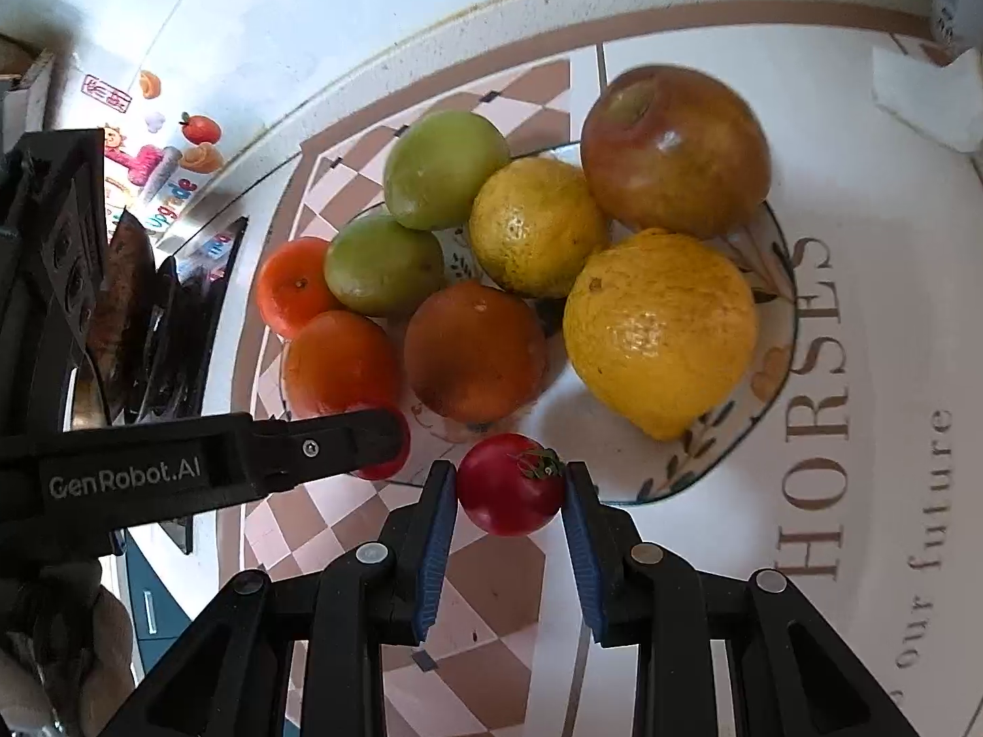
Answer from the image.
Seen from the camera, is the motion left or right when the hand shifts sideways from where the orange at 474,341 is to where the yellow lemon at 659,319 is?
Right

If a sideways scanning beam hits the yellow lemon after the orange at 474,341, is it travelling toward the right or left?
Right

